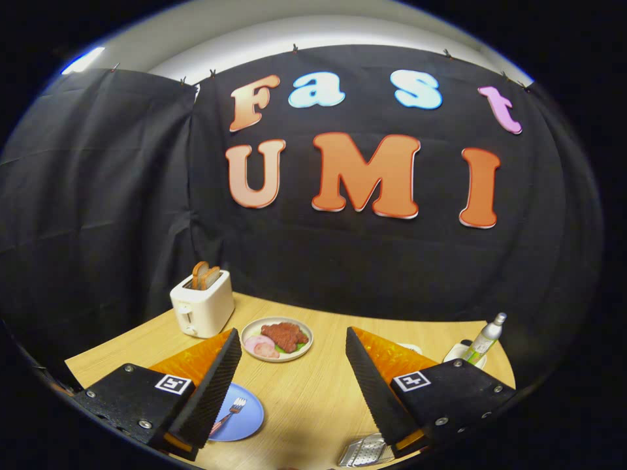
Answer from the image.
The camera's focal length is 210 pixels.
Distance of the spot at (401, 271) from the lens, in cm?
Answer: 69.6
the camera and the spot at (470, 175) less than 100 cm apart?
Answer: yes
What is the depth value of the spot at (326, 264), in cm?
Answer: 79.3
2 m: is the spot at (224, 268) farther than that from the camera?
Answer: no
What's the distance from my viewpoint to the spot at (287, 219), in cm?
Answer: 81.5
